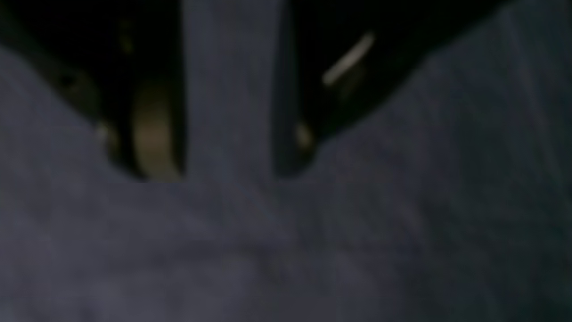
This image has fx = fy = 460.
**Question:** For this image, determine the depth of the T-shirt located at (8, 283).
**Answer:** The depth is 17.7 cm.

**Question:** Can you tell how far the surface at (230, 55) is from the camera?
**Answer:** Approximately 16.3 cm.

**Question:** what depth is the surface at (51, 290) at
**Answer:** It's roughly 18.0 cm from the lens.

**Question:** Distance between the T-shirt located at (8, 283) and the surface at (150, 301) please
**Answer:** 5.5 cm or so.

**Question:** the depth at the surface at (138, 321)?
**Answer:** About 19.0 cm.

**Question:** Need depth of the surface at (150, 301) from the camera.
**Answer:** Maybe 18.8 cm.

